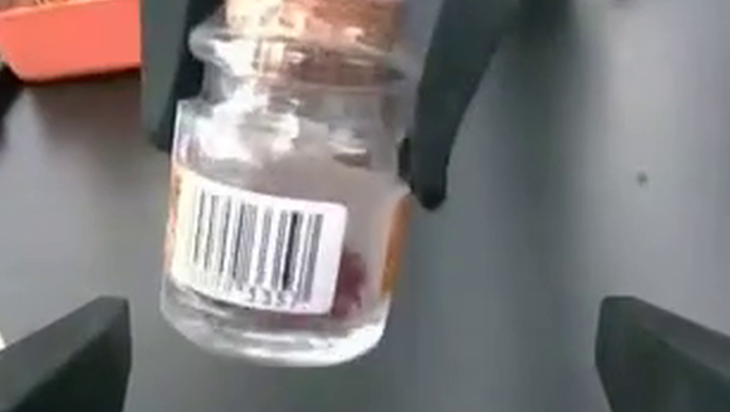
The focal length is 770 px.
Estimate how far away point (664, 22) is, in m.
0.401
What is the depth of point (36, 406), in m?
0.076
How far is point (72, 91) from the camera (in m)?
0.517
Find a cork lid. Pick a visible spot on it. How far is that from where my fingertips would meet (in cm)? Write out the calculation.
Where the fingertips would meet: pixel (368, 327), depth ≈ 11.0 cm
Cork lid: pixel (312, 13), depth ≈ 11.3 cm
Forward = object depth - fingertip depth = 11.3 - 11.0 = 0.3 cm
Right of the fingertips ≈ -0.8 cm
Down from the fingertips ≈ -4.5 cm
Straight-line distance = √(forward² + right² + down²) = √(0.3² + (-0.8)² + (-4.5)²) = 4.6 cm
